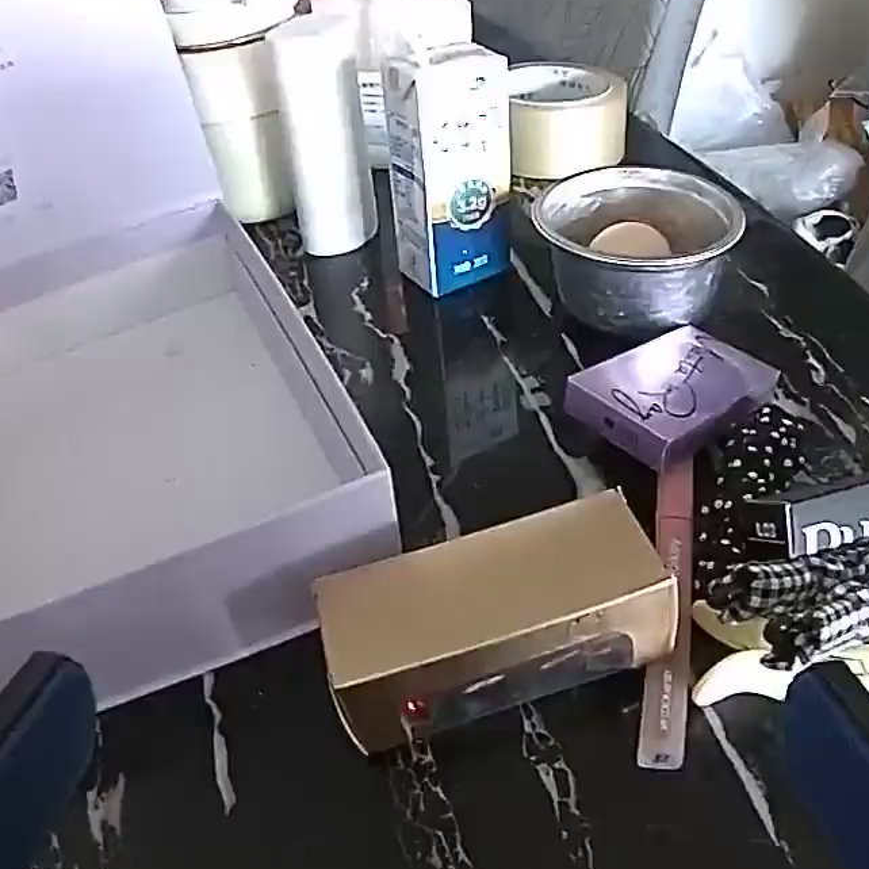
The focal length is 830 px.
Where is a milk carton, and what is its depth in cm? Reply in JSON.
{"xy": [451, 168], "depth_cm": 38.1}
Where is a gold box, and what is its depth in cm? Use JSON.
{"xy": [502, 615], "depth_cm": 22.8}
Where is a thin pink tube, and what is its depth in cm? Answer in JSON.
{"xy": [663, 715], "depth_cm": 23.0}
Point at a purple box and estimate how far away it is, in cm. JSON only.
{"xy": [665, 391], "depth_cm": 31.4}
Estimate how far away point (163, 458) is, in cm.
34.5
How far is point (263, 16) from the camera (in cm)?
41.8
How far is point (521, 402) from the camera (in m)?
0.36
